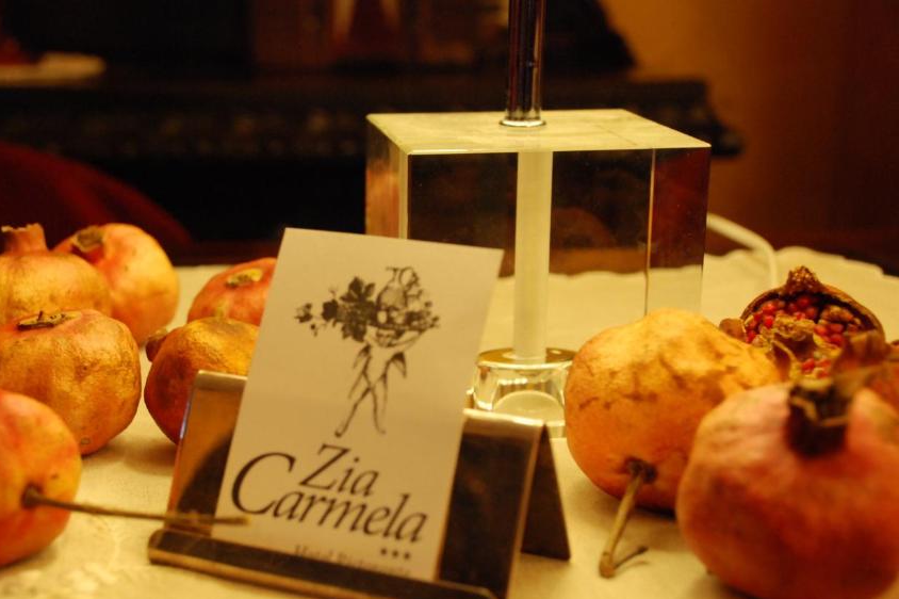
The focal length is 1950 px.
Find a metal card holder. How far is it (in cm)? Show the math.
Location: (473, 525)
Edges: (172, 502), (565, 532)
Size in pixels = sqrt((565 - 172)^2 + (532 - 502)^2) = 394 px
Physical size ≈ 9.6 cm
Distance = focal length * physical size / size in pixels = 1950 * 9.6 / 394 = 47.5 cm
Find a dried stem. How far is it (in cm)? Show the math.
Location: (94, 508)
Edges: (20, 498), (245, 523)
Size in pixels = sqrt((245 - 20)^2 + (523 - 498)^2) = 226 px
Physical size ≈ 5.7 cm
Distance = focal length * physical size / size in pixels = 1950 * 5.7 / 226 = 49.2 cm
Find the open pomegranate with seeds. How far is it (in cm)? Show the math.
Location: (803, 323)
Edges: (721, 325), (880, 322)
Size in pixels = sqrt((880 - 721)^2 + (325 - 322)^2) = 159 px
Physical size ≈ 4.6 cm
Distance = focal length * physical size / size in pixels = 1950 * 4.6 / 159 = 56.4 cm
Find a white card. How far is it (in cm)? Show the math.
Location: (357, 400)
Edges: (314, 556), (399, 239)
Size in pixels = sqrt((399 - 314)^2 + (556 - 239)^2) = 328 px
Physical size ≈ 8.3 cm
Distance = focal length * physical size / size in pixels = 1950 * 8.3 / 328 = 49.3 cm
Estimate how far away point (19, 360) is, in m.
0.57
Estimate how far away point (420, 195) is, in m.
0.62
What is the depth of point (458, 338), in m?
0.48
